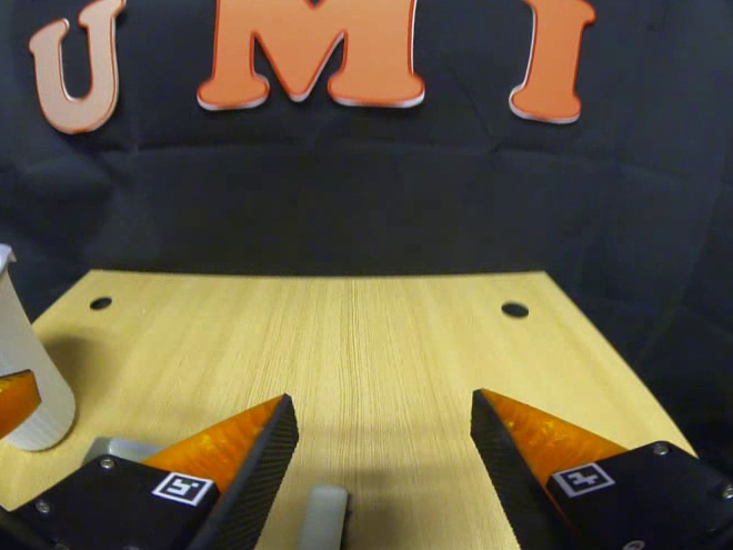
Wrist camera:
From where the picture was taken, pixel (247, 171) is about 61.7cm away.
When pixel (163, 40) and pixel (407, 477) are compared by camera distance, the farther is pixel (163, 40).
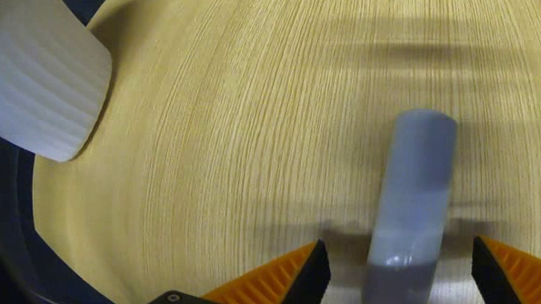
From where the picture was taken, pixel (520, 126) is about 13.3cm away.
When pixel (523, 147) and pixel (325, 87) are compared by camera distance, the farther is pixel (325, 87).
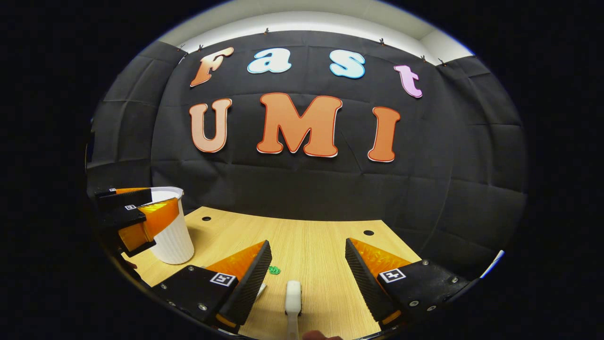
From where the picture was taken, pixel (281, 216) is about 71.5cm away.
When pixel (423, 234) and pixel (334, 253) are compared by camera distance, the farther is pixel (423, 234).
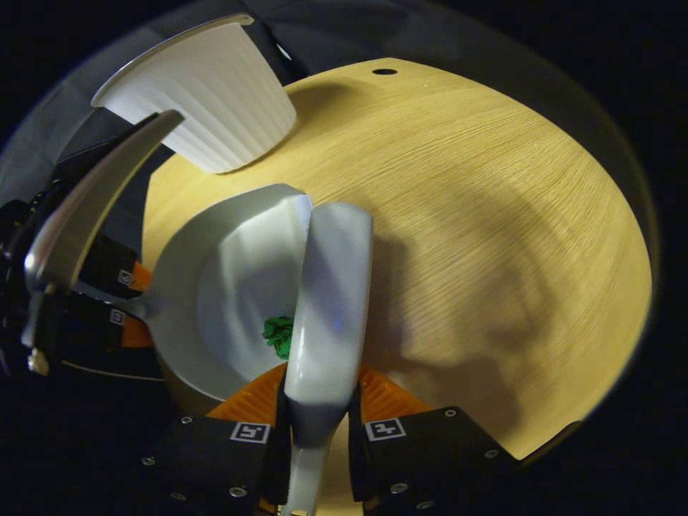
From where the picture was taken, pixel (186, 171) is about 32.3cm away.
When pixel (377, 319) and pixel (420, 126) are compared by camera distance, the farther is pixel (420, 126).
